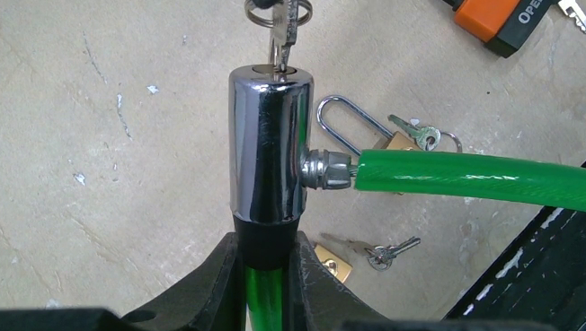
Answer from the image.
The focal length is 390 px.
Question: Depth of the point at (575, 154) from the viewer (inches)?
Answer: 9.7 in

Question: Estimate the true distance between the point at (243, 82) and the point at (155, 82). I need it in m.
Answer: 0.170 m

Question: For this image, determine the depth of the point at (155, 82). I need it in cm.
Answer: 24.0 cm

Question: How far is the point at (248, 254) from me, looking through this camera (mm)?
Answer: 113 mm

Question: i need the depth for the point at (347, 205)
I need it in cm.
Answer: 24.0 cm

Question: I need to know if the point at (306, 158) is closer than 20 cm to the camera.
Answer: yes

